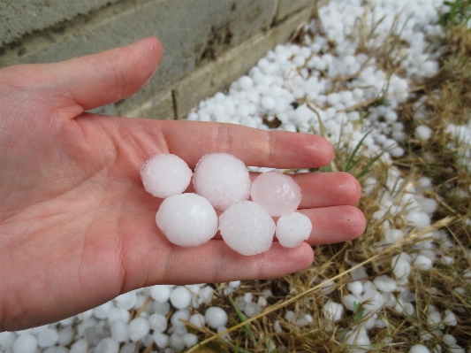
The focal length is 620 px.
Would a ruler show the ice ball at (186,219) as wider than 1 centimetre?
Yes
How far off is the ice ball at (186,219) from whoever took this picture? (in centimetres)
26.0
